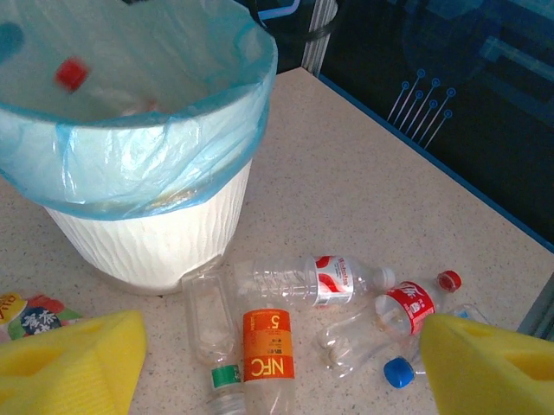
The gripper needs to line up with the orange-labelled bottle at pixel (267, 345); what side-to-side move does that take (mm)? Roughly 15 millimeters to the left for the orange-labelled bottle at pixel (267, 345).
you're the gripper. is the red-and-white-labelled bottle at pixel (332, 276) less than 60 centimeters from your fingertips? yes
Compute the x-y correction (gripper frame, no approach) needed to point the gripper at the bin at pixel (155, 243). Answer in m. The alignment correction needed for the bin at pixel (155, 243) in the gripper's own frame is 0.126 meters to the left and 0.111 meters down.
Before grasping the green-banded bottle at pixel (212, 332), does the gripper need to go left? yes
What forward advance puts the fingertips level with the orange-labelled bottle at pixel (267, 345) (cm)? 19.7 centimeters more.
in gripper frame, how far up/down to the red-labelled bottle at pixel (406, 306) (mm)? For the arm to point straight at the red-labelled bottle at pixel (406, 306), its up/down shift in the gripper's frame is 236 millimeters down.
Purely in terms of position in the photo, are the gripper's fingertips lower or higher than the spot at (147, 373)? In the photo, the gripper's fingertips appear higher than the spot at (147, 373).
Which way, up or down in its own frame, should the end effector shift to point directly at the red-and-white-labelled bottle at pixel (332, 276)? For pointing at the red-and-white-labelled bottle at pixel (332, 276), the required vertical shift in the end effector's frame is down.
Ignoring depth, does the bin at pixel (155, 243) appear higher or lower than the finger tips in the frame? The bin at pixel (155, 243) is higher in the frame.
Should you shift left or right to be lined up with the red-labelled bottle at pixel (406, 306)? Looks like right.
